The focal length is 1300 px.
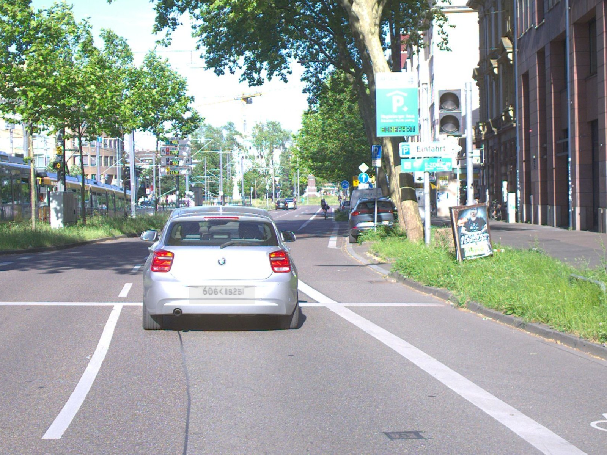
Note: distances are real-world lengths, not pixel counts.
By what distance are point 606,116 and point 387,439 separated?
125ft

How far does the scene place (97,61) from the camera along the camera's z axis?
49224 mm

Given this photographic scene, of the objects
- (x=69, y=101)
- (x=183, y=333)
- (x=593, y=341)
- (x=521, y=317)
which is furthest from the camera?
(x=69, y=101)

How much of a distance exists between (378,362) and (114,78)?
39521mm

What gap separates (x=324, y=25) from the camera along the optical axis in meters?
60.3

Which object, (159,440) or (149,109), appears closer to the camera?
(159,440)

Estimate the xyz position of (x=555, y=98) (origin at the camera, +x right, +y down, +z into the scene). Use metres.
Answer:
(10.78, -5.52, 55.90)

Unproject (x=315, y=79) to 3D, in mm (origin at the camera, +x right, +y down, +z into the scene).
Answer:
(639, -7932, 70055)

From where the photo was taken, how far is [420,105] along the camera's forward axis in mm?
30850

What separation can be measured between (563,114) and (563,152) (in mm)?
1504

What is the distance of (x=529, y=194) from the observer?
62.0 m

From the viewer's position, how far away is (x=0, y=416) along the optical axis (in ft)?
29.9

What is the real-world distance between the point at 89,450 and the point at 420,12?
50615mm

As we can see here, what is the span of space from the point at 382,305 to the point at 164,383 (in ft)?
25.6

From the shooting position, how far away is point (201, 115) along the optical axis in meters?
69.3

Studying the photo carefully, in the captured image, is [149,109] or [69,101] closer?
[69,101]

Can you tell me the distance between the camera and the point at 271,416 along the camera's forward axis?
9.31m

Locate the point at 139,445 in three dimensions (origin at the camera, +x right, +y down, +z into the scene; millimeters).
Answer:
(-1013, 1344, 8038)

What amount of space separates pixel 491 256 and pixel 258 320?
8.41m

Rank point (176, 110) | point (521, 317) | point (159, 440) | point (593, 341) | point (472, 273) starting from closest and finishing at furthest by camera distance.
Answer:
point (159, 440), point (593, 341), point (521, 317), point (472, 273), point (176, 110)

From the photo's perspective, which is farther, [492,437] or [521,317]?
[521,317]

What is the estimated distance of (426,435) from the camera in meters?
8.65

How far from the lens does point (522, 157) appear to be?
66035 millimetres
